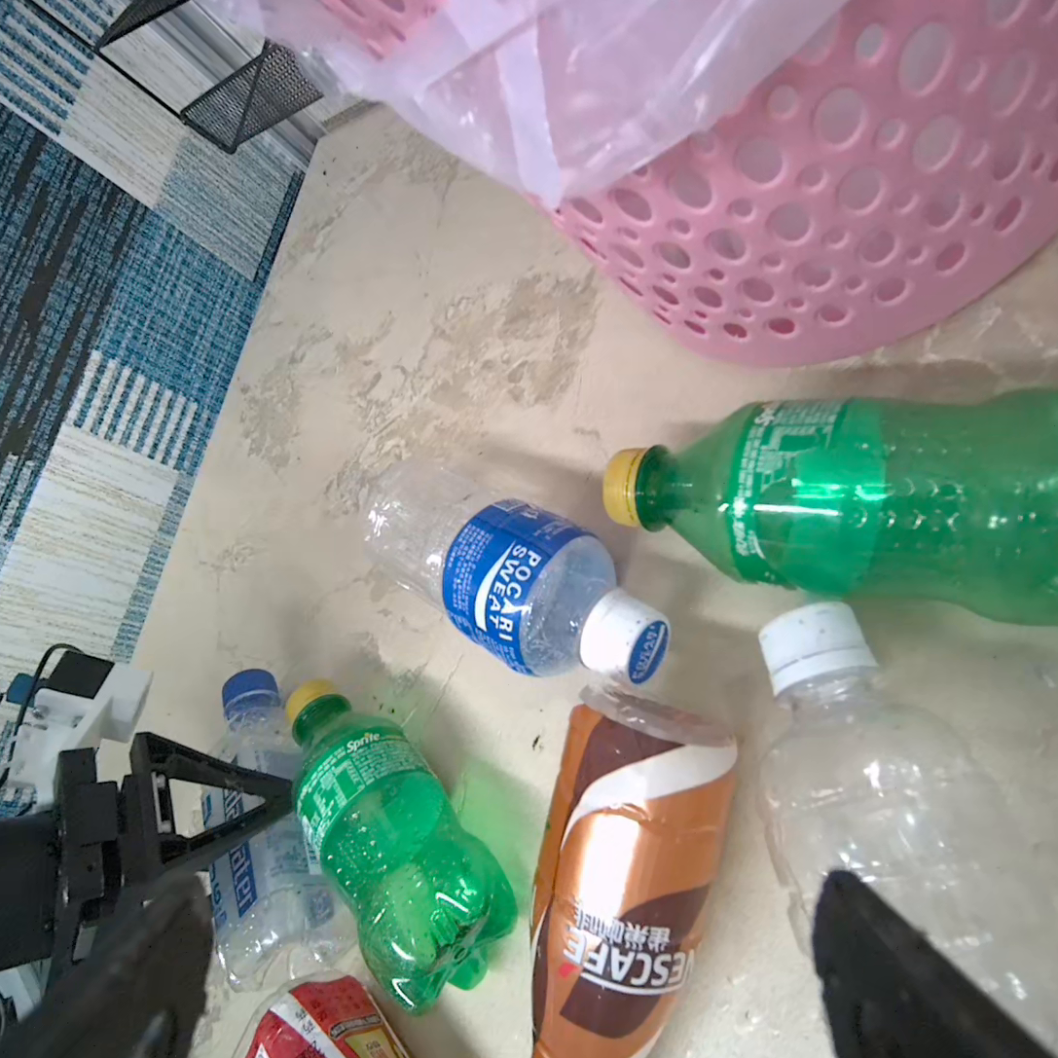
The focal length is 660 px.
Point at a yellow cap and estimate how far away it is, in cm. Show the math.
Pixel: (621, 473)
Opposite edges: (620, 522), (628, 449)
Apparent size = √((628 − 620)² + (522 − 449)²) = 73 px
True size ≈ 2.7 cm
Depth = focal length × true size ÷ apparent size = 660 × 2.7 ÷ 73 = 24.4 cm
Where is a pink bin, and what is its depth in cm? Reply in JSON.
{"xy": [926, 145], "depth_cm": 17.9}
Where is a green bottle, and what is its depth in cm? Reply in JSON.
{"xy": [978, 506], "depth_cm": 17.6}
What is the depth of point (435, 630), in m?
0.36
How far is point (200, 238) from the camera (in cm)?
66.3
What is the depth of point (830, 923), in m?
0.09
